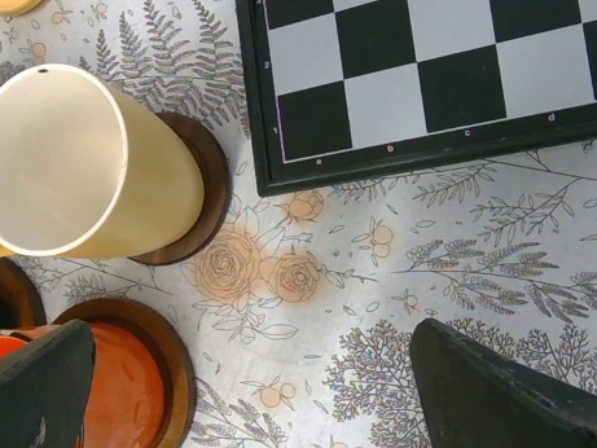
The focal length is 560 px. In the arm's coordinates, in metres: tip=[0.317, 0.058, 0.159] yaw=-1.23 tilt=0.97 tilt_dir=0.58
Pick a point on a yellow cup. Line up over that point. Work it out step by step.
Yellow cup: pixel (148, 185)
Going straight down, the gripper lands at: (354, 313)
Gap right in the image ≈ -0.069 m
Gap up in the image ≈ 0.055 m
Image right, in the arm's axes = (cos(yaw), sin(yaw)) = (cos(-1.23), sin(-1.23)) = (0.334, -0.942)
Image up, in the arm's axes = (-sin(yaw), cos(yaw)) = (0.942, 0.334)
Move = gap right · image right + gap up · image up = -0.069 · (0.334, -0.942) + 0.055 · (0.942, 0.334) = (0.029, 0.083) m
Goal = tip + move = (0.317, 0.058) + (0.029, 0.083) = (0.346, 0.141) m
Length of the move = √(0.029² + 0.083²) = 0.088 m
Lined up before moving (within 0.02 m)? 0.088 ≥ 0.02, so no
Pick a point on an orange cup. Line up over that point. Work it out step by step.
Orange cup: pixel (126, 396)
Going straight down, the gripper lands at: (354, 313)
Gap right in the image ≈ -0.100 m
Gap up in the image ≈ -0.039 m
Image right, in the arm's axes = (cos(yaw), sin(yaw)) = (cos(-1.23), sin(-1.23)) = (0.334, -0.942)
Image up, in the arm's axes = (-sin(yaw), cos(yaw)) = (0.942, 0.334)
Move = gap right · image right + gap up · image up = -0.100 · (0.334, -0.942) + (-0.039) · (0.942, 0.334) = (-0.070, 0.081) m
Goal = tip + move = (0.317, 0.058) + (-0.070, 0.081) = (0.247, 0.139) m
Length of the move = √((-0.070)² + 0.081²) = 0.107 m
Lined up before moving (within 0.02 m)? 0.107 ≥ 0.02, so no
